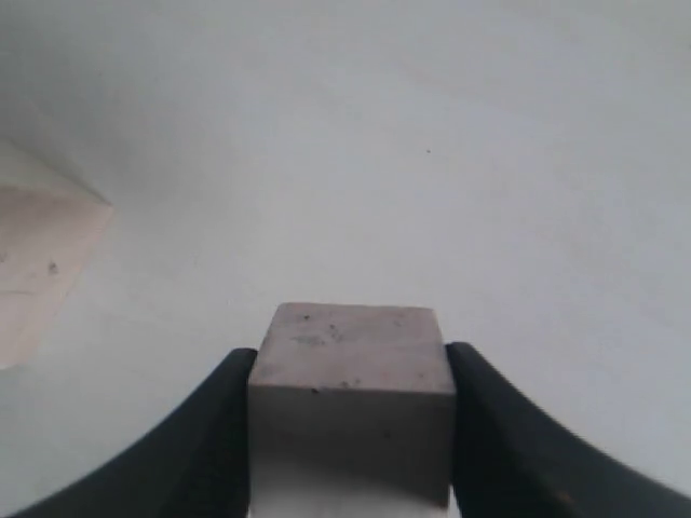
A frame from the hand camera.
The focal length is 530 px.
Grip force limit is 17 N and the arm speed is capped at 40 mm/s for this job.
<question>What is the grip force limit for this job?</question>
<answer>17 N</answer>
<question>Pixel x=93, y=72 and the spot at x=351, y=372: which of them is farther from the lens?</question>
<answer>Pixel x=93, y=72.</answer>
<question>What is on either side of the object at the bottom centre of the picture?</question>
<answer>There is a dark gripper finger on each side of it.</answer>
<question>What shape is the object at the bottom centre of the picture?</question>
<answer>It is a block with flat faces and straight edges, like a cube.</answer>
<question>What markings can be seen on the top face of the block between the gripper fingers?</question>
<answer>It has a few small dark smudges and specks on it.</answer>
